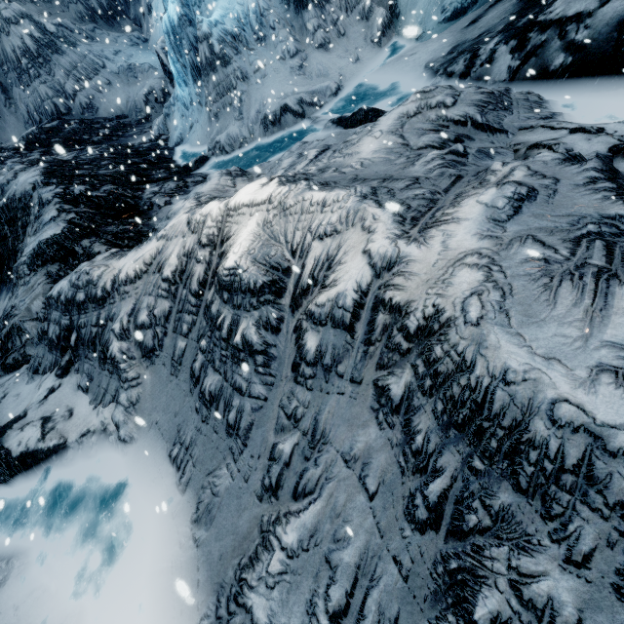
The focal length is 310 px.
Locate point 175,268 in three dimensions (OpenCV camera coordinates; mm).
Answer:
(-2281, -722, 5195)

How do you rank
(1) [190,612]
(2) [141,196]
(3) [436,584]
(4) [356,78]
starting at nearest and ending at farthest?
(3) [436,584] < (1) [190,612] < (2) [141,196] < (4) [356,78]

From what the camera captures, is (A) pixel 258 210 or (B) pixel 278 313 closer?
(B) pixel 278 313

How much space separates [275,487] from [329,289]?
2.05m

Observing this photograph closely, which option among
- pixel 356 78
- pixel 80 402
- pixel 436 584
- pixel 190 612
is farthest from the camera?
pixel 356 78

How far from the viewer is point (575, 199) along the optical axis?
271 centimetres

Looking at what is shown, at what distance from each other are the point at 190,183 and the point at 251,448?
334 inches

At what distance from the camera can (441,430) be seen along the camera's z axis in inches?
84.4

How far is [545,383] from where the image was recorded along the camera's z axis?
1.76 metres

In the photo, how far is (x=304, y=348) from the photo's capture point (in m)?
3.24

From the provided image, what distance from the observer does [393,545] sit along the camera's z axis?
2.24 metres

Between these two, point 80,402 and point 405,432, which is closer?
point 405,432

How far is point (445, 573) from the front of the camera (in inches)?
76.7

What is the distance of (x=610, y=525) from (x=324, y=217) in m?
3.33

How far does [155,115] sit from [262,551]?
2243cm

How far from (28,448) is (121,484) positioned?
2.27 m

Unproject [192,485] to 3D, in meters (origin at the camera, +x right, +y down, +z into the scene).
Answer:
(-1.50, 2.17, 3.91)

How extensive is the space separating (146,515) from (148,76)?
2436cm

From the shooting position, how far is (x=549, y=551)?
62.7 inches

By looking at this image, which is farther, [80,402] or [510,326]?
[80,402]

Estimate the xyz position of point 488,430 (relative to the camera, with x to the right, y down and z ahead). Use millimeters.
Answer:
(1065, 713, 1878)

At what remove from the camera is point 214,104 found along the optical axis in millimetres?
11141

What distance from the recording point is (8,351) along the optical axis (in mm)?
7812
